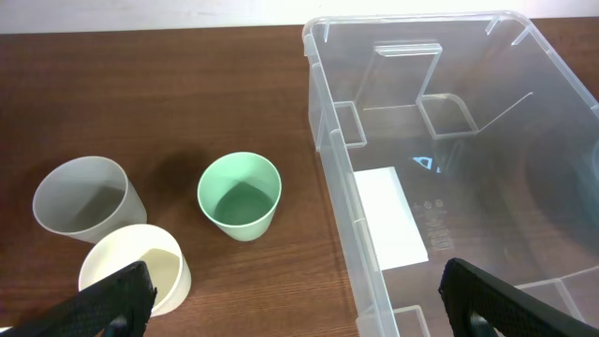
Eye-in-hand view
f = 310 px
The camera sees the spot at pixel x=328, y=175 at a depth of 38.1 cm.
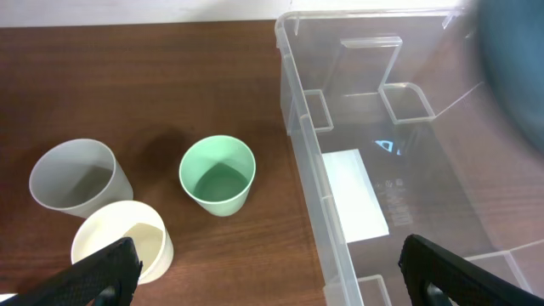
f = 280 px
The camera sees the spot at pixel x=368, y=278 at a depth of 32.3 cm.
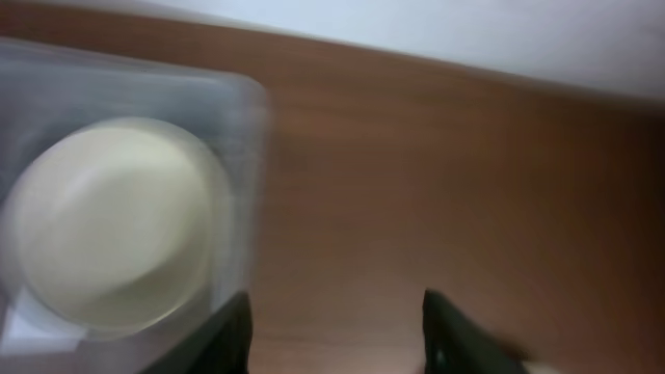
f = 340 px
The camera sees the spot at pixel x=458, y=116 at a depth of 50.1 cm.
